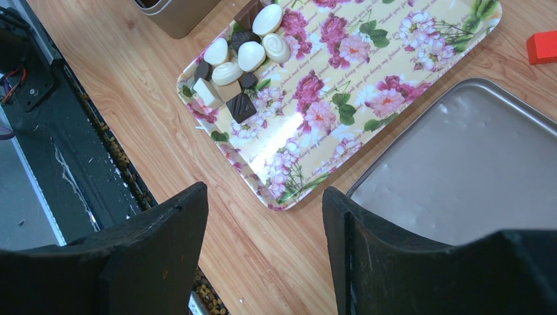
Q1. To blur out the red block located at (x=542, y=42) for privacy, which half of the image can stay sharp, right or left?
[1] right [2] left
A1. [2]

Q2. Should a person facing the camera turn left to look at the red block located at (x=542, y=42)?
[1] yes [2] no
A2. [1]

